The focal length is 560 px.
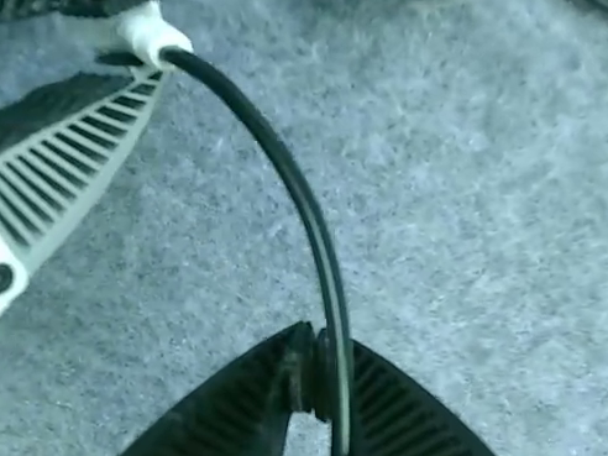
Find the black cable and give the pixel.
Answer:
(284, 177)

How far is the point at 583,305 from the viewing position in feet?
0.561

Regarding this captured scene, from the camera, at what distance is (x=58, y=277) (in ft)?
0.589

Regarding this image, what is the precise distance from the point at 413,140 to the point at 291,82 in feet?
0.126

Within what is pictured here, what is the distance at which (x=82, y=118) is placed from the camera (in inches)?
4.46

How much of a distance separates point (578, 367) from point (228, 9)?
154 millimetres

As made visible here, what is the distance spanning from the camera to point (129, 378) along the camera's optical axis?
188mm

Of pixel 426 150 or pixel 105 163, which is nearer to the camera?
pixel 105 163

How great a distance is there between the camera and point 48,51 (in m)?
0.160

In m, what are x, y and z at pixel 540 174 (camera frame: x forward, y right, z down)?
(0.160, 0.070, -0.016)

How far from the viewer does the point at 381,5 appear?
0.151 meters

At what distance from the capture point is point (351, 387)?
0.344 feet

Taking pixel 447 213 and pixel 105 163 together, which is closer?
pixel 105 163

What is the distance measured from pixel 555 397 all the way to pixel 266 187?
119 millimetres

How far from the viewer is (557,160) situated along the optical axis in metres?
0.159

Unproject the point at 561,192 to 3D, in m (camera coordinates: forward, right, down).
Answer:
(0.161, 0.077, -0.011)

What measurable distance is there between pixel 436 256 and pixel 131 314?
0.098 m
